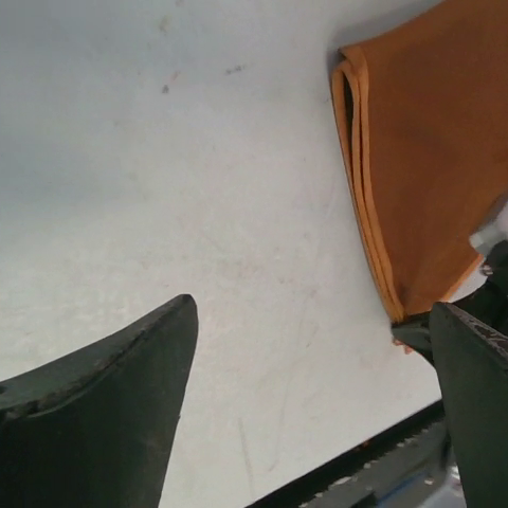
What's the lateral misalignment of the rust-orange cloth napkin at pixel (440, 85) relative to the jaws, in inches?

3.3 in to the right.

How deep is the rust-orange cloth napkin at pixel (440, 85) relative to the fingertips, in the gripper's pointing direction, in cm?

Roughly 19.4 cm.

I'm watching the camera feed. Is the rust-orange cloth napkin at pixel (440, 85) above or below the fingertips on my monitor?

Above.

